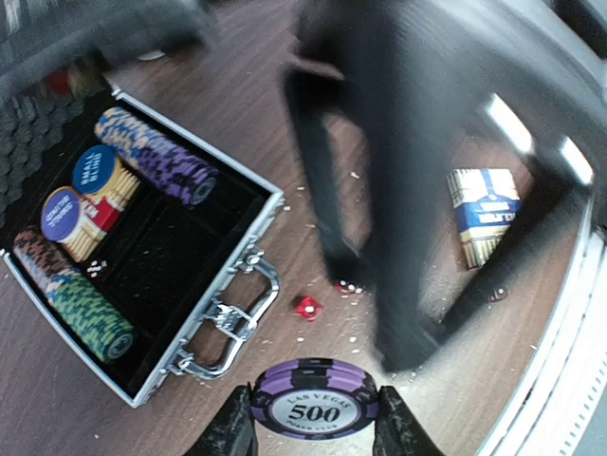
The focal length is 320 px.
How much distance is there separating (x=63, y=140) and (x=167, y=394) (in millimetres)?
254

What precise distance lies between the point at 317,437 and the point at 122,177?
25.7cm

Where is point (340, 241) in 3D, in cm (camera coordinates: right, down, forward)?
(1.0, 0.2, 11.0)

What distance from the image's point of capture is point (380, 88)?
3.8 cm

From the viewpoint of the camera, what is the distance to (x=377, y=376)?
240mm

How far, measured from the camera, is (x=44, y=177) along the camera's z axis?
22.7 cm

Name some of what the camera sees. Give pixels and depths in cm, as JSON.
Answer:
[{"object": "silver case", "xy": [249, 233], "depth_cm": 23.0}]

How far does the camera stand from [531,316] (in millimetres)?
255

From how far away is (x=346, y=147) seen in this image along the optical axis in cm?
28.8

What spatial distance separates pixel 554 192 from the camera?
5.6cm

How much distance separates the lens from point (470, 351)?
24.6 centimetres

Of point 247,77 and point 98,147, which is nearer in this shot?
point 98,147

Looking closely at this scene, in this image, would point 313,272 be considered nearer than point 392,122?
No

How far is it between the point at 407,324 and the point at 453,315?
0.02 metres

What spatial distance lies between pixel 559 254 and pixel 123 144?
0.44 metres

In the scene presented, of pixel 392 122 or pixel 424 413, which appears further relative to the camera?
pixel 424 413

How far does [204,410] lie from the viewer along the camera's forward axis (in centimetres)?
22.7

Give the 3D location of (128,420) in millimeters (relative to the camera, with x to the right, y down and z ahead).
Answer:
(-162, 162, 219)
